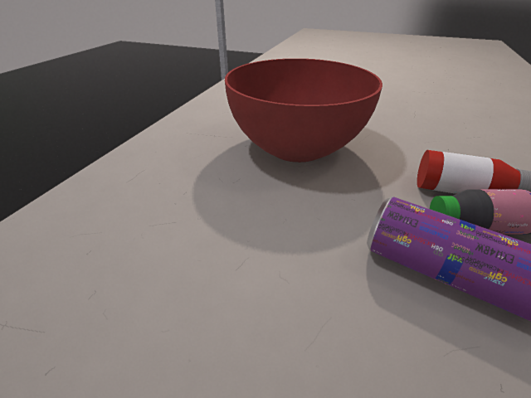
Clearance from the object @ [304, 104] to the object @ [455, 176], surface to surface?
7.5cm.
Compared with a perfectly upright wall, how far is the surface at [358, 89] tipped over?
10 degrees.
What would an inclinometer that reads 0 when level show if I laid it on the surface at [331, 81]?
78 degrees.
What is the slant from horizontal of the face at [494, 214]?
57 degrees.
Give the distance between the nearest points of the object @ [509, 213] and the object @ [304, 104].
11.1cm.
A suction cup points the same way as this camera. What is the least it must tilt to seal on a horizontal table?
52 degrees.
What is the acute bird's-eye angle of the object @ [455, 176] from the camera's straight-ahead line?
73 degrees.
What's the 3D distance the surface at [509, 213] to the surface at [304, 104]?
30.6cm.
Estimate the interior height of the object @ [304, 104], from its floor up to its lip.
9.7cm.
